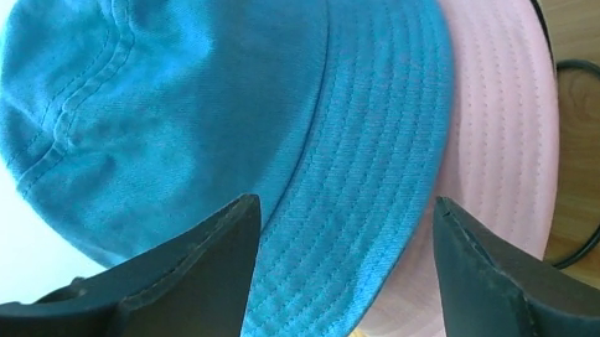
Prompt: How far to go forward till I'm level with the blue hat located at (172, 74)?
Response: Approx. 47 mm.

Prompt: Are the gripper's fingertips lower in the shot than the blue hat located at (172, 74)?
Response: Yes.

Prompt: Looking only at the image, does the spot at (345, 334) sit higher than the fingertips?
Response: No.

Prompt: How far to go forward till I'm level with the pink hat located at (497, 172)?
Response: Approx. 29 mm.

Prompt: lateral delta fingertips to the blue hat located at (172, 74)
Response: Left 62 mm.

